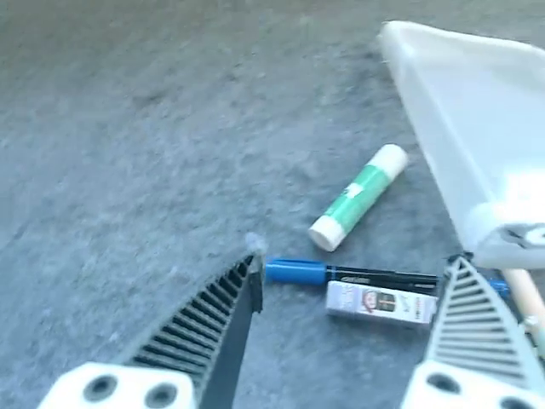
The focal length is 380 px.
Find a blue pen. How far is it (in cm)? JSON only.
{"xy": [358, 274], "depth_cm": 22.4}
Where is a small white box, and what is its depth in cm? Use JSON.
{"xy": [381, 303], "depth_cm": 20.8}
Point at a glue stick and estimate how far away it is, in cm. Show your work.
Location: (358, 196)
Edge pixels: (316, 244), (402, 148)
Apparent size = √((402 − 316)² + (244 − 148)²) = 129 px
Actual size ≈ 8.6 cm
Distance from the camera = focal length × actual size ÷ apparent size = 380 × 8.6 ÷ 129 = 25.3 cm
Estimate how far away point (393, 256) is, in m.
0.236
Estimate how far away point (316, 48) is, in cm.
33.3
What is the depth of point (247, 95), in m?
0.313
